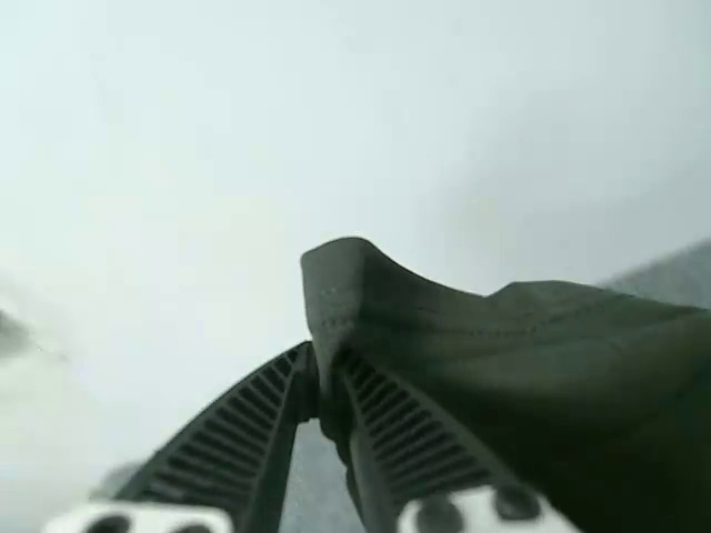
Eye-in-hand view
Prompt: Could you estimate how far point x=644, y=217 is from the camera? Answer in centimeters. Digits only.
Response: 42.9

Prompt: Could you estimate how far point x=678, y=79 is from the camera? Answer in centimeters. Digits only.
Response: 34.4

Prompt: Could you estimate how far point x=410, y=408 is from the camera? Answer in centimeters. Digits only.
Response: 10.1

